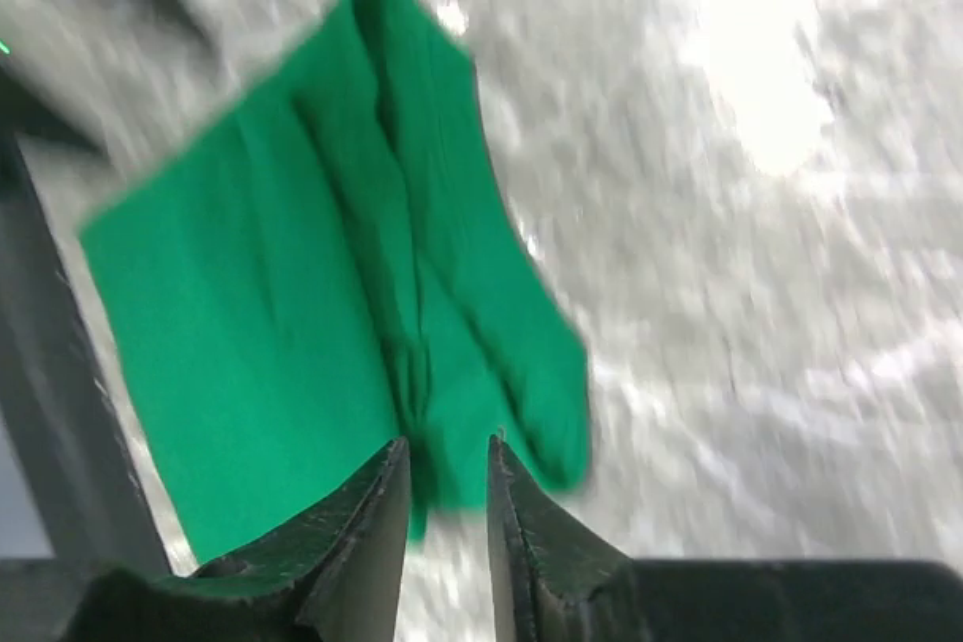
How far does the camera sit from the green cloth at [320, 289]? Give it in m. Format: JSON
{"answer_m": 0.281}

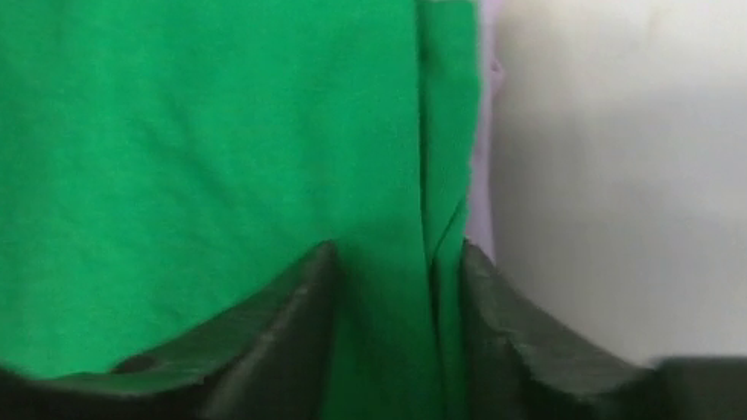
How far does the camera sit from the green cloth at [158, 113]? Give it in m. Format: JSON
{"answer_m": 0.157}

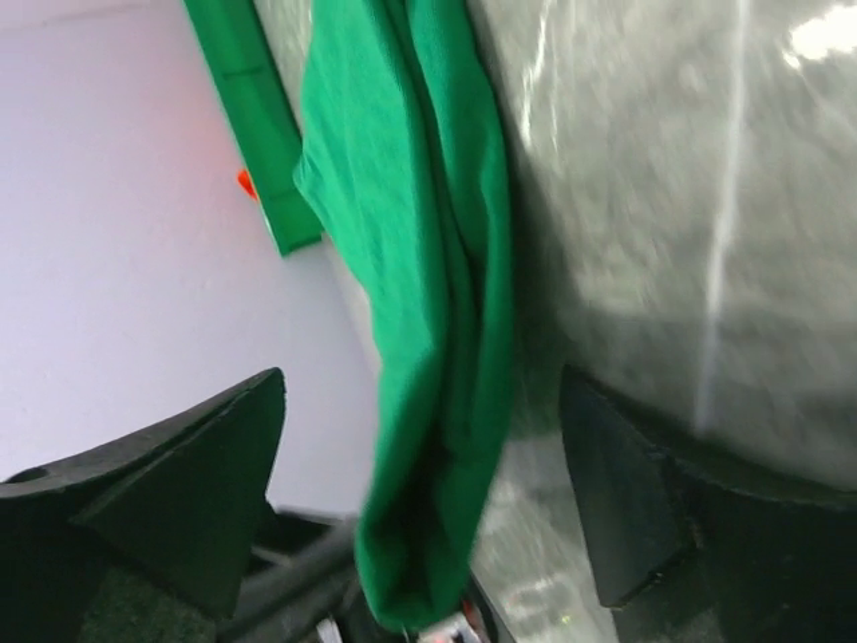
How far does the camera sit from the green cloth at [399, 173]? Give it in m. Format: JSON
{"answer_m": 0.160}

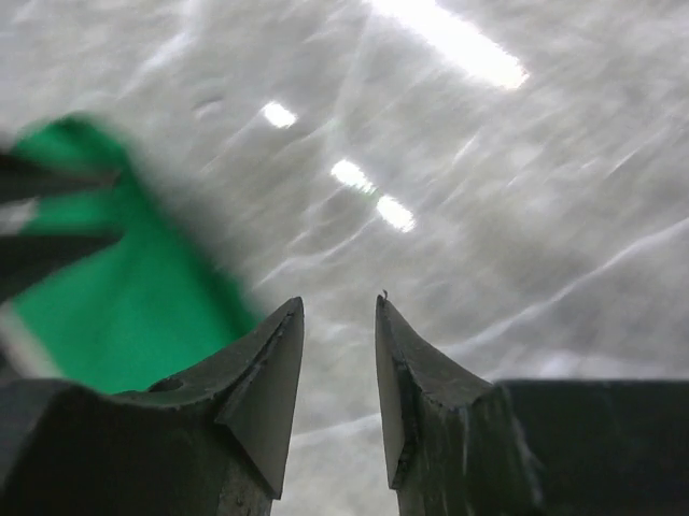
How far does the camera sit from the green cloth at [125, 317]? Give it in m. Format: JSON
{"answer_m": 0.304}

